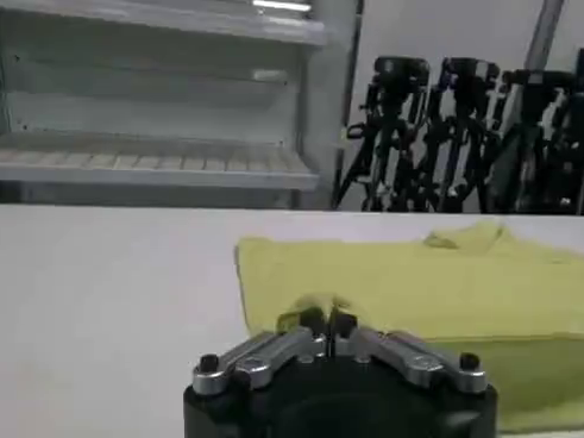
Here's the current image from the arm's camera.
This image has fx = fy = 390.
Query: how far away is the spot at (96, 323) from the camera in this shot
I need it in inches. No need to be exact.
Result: 13 inches
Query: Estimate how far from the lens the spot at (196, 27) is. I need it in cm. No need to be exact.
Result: 91 centimetres
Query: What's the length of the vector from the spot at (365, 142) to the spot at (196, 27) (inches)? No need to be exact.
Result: 25 inches
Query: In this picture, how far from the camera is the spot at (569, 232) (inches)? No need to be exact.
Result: 26 inches
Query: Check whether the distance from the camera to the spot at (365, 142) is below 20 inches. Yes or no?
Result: no
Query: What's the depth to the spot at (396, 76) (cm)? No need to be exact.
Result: 113 centimetres
